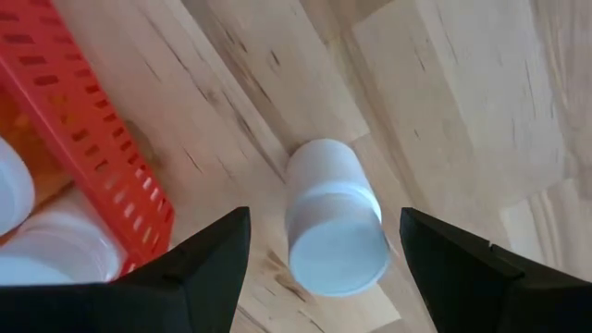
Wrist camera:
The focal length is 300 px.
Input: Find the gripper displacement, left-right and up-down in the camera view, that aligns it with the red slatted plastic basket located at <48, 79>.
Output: I'd say 9.9 centimeters left and 4.8 centimeters up.
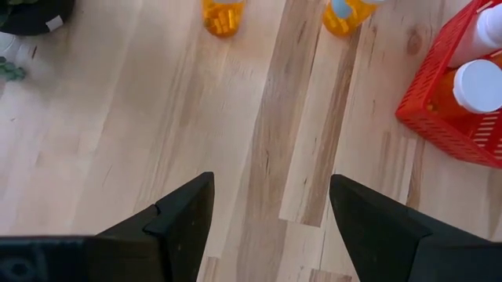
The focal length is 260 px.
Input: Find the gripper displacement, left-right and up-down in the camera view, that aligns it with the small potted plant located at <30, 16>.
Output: I'd say 17.8 centimeters left and 8.0 centimeters up.
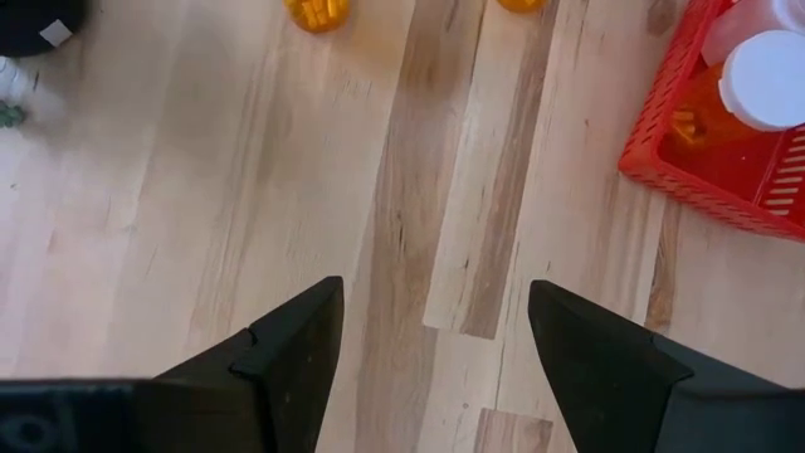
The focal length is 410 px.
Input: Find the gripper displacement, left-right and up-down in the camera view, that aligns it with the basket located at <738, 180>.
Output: I'd say 19.1 centimeters right and 0.1 centimeters up.
